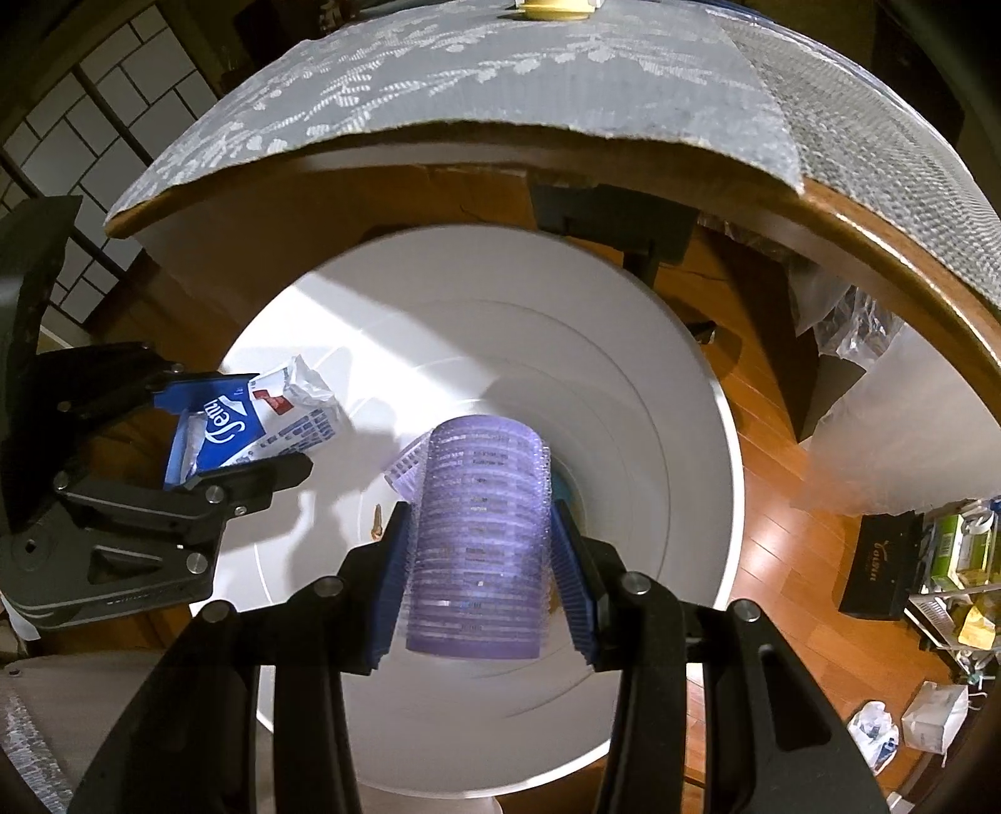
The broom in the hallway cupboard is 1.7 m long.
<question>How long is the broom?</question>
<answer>The broom is 1.7 m long.</answer>
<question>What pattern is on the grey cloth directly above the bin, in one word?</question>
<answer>Floral</answer>
<question>Can you tell how far the packet @ (250, 425) is from the camera?</question>
<answer>0.134 m</answer>
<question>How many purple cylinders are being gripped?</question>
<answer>One purple cylinder is being gripped.</answer>
<question>What's the z-distance of the ribbed purple plastic cup @ (478, 539) from the camera?</question>
<answer>0.096 m</answer>
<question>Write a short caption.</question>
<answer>Black grippers hold a purple cylinder and a blue and white packet over a white bin.</answer>
